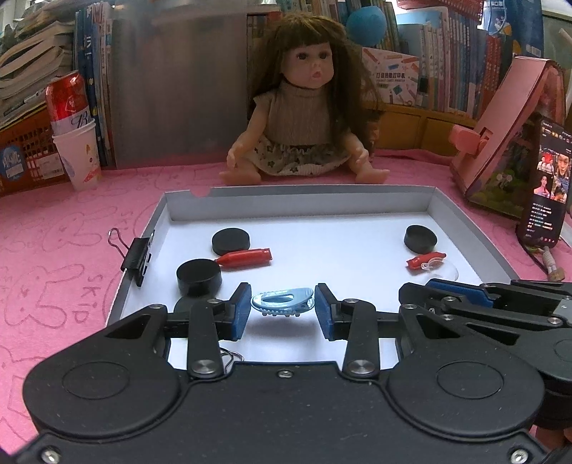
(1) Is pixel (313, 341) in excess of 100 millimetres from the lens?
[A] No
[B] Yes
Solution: [B] Yes
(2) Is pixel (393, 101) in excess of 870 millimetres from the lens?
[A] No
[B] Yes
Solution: [A] No
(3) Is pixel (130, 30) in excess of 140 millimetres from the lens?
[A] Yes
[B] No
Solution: [A] Yes
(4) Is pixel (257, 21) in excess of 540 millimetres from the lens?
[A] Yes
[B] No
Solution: [B] No
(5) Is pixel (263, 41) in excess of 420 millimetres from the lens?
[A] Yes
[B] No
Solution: [B] No
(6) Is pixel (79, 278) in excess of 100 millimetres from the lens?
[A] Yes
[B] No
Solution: [A] Yes
